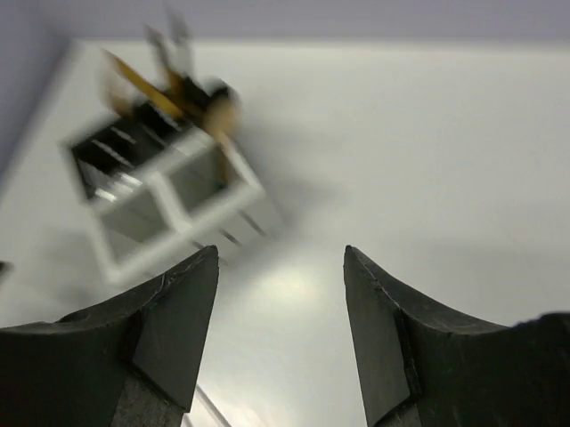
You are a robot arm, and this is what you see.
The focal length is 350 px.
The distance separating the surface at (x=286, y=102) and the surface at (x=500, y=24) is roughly 32.0 cm.
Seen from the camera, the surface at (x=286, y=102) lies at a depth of 56.2 cm.
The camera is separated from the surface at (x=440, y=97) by 51.1 cm.
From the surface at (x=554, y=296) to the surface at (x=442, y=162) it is 20.5 cm.
